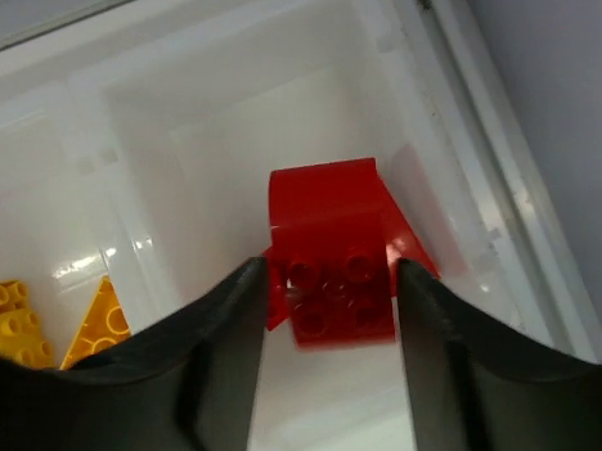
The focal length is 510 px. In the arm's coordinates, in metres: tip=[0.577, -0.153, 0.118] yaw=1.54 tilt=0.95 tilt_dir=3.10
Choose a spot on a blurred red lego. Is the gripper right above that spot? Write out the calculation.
Blurred red lego: pixel (336, 291)
Going straight down, the gripper lands at: (330, 269)
Offset right in the picture ≈ 0.001 m
Offset up in the picture ≈ -0.006 m
Picture right, in the arm's axes = (cos(yaw), sin(yaw)) = (cos(1.54), sin(1.54)) = (0.031, 1.000)
Picture up, in the arm's axes = (-sin(yaw), cos(yaw)) = (-1.000, 0.031)
Move = offset right · picture right + offset up · picture up = 0.001 · (0.031, 1.000) + (-0.006) · (-1.000, 0.031) = (0.006, 0.001) m
Target = tip + move = (0.577, -0.153) + (0.006, 0.001) = (0.583, -0.152) m
Length of the move = √(0.006² + 0.001²) = 0.006 m
Lined up (within 0.02 m)? 0.006 < 0.02, so yes
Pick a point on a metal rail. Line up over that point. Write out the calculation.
Metal rail: pixel (476, 85)
Going straight down, the gripper lands at: (330, 269)
Offset right in the picture ≈ 0.078 m
Offset up in the picture ≈ 0.091 m
Picture right, in the arm's axes = (cos(yaw), sin(yaw)) = (cos(1.54), sin(1.54)) = (0.031, 1.000)
Picture up, in the arm's axes = (-sin(yaw), cos(yaw)) = (-1.000, 0.031)
Move = offset right · picture right + offset up · picture up = 0.078 · (0.031, 1.000) + 0.091 · (-1.000, 0.031) = (-0.089, 0.081) m
Target = tip + move = (0.577, -0.153) + (-0.089, 0.081) = (0.488, -0.072) m
Length of the move = √((-0.089)² + 0.081²) = 0.120 m
Lined up already (within 0.02 m)? 0.120 ≥ 0.02, so no
